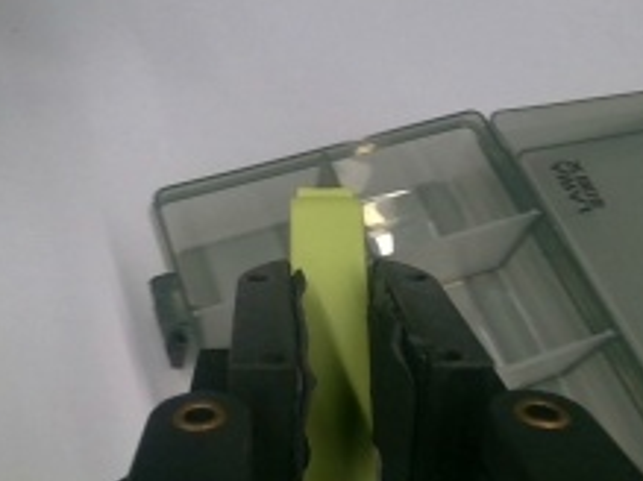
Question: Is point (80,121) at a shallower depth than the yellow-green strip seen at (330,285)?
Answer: no

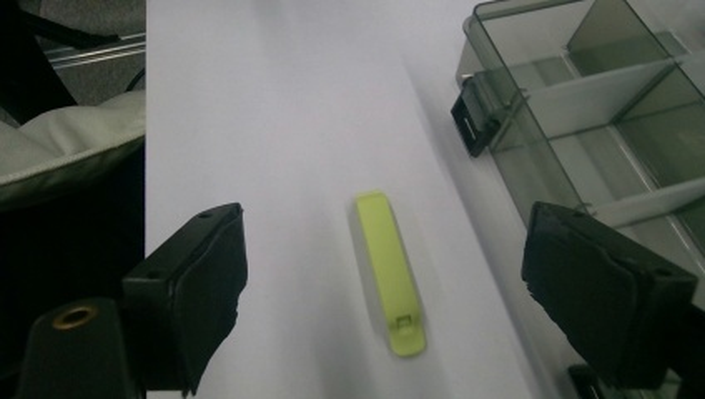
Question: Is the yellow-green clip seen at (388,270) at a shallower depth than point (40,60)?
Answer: yes

